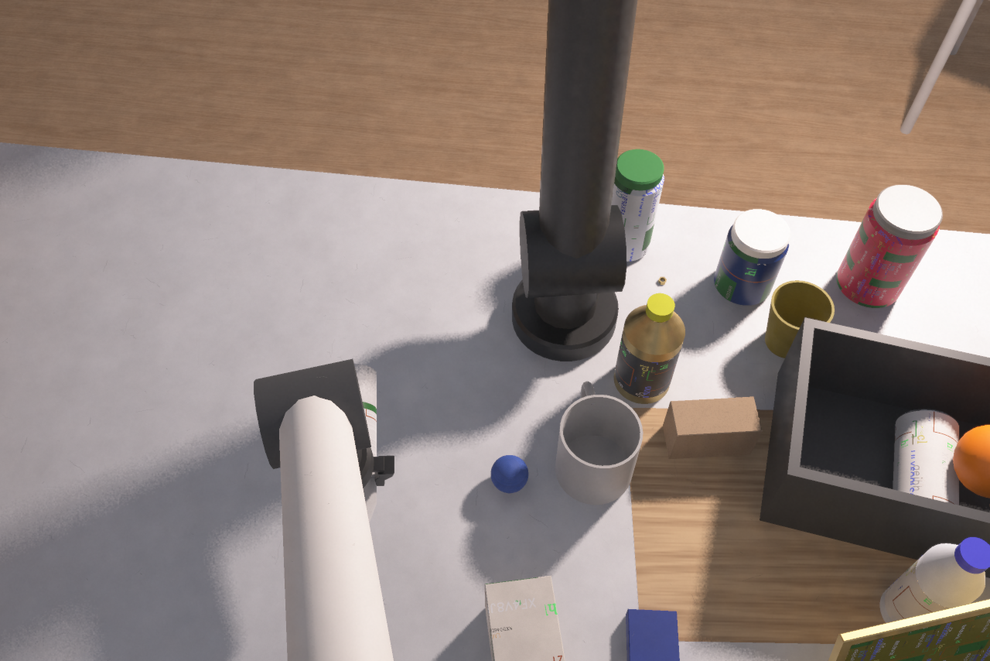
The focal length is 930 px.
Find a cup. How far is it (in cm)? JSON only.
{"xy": [793, 311], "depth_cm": 116.5}
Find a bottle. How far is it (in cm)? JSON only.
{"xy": [938, 580], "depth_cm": 87.0}
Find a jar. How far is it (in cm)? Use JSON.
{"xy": [638, 197], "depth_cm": 113.5}
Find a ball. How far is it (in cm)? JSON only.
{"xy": [509, 474], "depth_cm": 102.8}
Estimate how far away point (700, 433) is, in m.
1.034
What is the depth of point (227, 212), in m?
1.294
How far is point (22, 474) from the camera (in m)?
1.071
